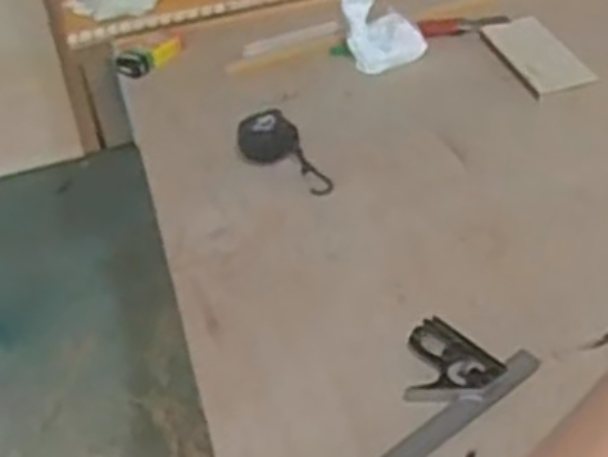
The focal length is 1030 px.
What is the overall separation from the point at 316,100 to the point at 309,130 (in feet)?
0.283

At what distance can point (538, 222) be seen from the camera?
1073 millimetres

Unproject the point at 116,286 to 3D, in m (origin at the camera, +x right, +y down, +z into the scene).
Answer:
(-0.405, 0.126, 2.276)

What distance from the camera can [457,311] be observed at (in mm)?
978

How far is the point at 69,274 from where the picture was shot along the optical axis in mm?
2323

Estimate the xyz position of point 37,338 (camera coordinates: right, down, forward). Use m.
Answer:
(-0.562, 0.232, 2.230)

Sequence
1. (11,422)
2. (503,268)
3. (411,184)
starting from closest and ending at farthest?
(503,268) < (411,184) < (11,422)

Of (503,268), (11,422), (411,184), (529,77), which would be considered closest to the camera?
(503,268)

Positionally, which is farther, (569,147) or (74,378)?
(74,378)

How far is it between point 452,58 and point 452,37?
0.159 feet

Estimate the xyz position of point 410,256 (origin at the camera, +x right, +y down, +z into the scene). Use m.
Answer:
(0.109, 0.028, 1.061)

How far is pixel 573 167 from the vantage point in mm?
1143

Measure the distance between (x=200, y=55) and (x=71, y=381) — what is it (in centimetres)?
95.1

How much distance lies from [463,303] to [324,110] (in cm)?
41.1

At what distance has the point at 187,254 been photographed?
1.101 m

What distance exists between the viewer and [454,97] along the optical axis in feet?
4.253

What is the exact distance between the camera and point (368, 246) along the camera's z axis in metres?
1.082

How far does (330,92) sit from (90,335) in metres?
1.074

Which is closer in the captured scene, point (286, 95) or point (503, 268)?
point (503, 268)

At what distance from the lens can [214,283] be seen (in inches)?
41.72

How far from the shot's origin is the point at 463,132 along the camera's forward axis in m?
1.237

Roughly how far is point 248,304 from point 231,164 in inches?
10.41

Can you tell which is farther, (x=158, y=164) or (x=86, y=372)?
(x=86, y=372)
